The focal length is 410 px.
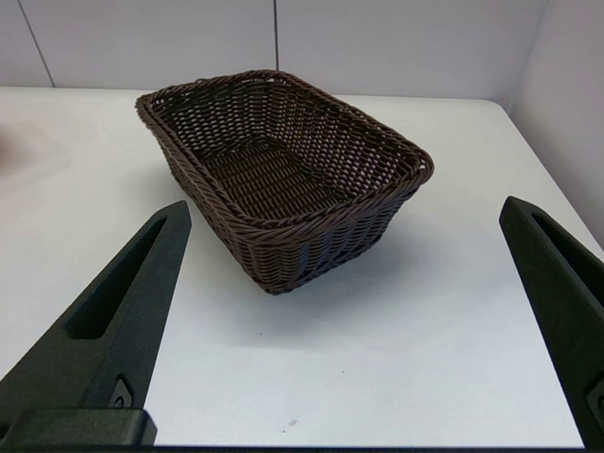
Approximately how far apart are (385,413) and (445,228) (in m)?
0.207

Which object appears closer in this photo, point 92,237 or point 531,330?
point 531,330

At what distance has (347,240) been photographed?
0.330 m

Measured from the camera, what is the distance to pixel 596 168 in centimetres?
43.7

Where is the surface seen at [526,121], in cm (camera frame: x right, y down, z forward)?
(34.0, -16.0, 60.7)

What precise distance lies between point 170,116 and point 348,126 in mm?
204

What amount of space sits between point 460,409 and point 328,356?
0.307 ft

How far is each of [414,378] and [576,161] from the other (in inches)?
14.35

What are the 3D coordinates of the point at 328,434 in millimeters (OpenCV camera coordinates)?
(16, 129, 250)

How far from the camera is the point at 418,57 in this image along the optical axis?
0.622m

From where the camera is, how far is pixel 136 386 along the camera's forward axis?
0.082 m

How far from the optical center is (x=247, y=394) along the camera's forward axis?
27.2 cm

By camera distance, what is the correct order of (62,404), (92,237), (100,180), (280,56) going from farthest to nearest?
(280,56) → (100,180) → (92,237) → (62,404)

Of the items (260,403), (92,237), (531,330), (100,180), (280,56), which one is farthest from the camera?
(280,56)

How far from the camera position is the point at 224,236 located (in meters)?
0.343

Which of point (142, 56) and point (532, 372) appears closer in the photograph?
point (532, 372)

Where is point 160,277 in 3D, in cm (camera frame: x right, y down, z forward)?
(-3.4, 1.2, 9.8)

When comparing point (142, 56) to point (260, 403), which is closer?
point (260, 403)

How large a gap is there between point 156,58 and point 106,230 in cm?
37.2

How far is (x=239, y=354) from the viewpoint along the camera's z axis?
29.6 cm

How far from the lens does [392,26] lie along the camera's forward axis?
59.6 centimetres

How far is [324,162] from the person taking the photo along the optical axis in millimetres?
451

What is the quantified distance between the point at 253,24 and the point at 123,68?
23.4cm
